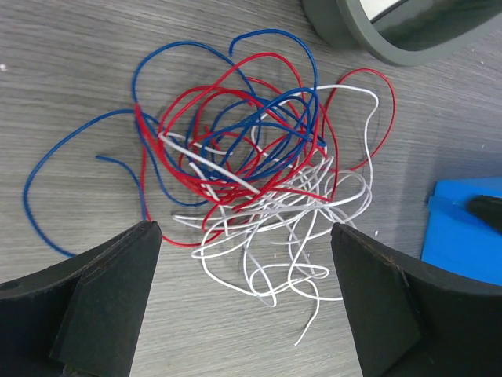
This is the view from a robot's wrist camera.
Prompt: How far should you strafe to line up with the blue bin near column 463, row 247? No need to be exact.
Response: 21 centimetres to the right

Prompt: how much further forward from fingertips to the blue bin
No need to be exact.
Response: Approx. 6 centimetres

